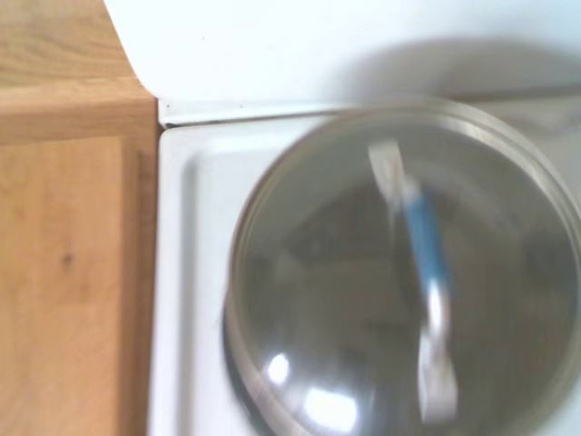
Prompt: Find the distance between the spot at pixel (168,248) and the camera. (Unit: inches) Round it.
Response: 13 in

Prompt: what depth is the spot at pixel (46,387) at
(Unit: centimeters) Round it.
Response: 31 cm

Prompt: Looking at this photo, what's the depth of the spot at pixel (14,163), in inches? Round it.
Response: 14 in

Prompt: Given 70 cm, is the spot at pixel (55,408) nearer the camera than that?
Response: yep

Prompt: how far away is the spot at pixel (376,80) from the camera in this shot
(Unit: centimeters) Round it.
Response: 31 cm

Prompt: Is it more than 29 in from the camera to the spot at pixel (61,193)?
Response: nope

